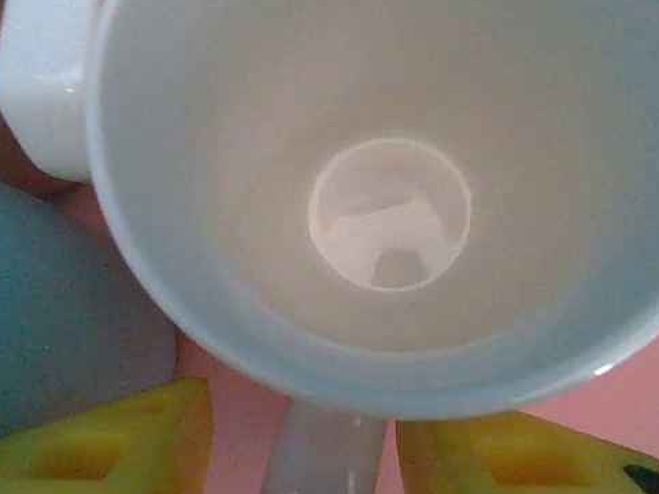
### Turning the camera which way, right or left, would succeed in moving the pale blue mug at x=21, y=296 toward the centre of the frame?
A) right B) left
B

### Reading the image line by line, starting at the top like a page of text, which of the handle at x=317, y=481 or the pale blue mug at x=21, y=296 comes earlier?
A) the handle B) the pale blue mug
B

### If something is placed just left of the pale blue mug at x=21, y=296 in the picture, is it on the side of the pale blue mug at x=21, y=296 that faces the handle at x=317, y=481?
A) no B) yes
A

